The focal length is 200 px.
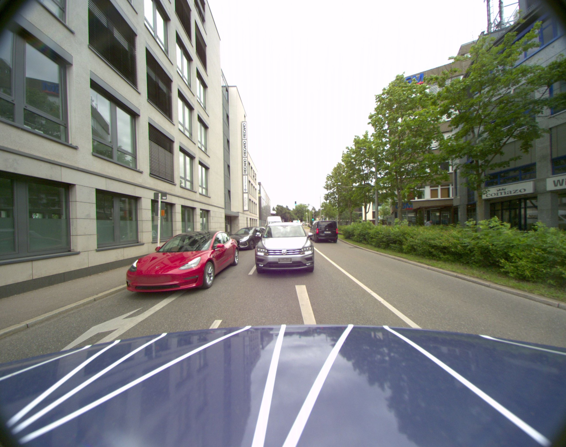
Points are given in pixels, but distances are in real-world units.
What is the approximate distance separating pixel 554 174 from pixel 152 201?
2159cm

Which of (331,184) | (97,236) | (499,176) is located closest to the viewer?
(97,236)

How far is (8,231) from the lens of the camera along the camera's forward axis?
178 inches

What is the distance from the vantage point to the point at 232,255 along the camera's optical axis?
7.45m

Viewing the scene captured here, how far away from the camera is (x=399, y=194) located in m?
19.3

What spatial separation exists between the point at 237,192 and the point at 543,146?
26683 mm

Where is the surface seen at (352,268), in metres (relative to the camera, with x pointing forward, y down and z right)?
(7.46, 1.61, 2.57)

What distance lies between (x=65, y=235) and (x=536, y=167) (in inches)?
897

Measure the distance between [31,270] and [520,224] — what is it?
26.3 m

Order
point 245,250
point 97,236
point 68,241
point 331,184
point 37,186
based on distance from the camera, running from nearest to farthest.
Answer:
1. point 37,186
2. point 68,241
3. point 97,236
4. point 245,250
5. point 331,184

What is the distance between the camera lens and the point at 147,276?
431cm

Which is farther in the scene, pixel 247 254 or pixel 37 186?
pixel 247 254

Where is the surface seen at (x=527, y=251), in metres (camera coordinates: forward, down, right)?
(4.87, 0.63, 5.95)

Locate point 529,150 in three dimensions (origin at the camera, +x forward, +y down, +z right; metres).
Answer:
(11.30, -4.25, 13.94)

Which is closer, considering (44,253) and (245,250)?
(44,253)

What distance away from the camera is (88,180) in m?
6.25

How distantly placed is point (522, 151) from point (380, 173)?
1138 centimetres

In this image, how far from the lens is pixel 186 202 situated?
1251 centimetres

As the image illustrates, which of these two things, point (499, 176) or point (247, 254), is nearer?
point (247, 254)

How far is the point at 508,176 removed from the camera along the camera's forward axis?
13.7 m

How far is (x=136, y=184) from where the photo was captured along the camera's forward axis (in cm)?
828

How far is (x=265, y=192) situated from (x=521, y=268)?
64.5m

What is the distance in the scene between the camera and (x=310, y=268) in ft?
19.0
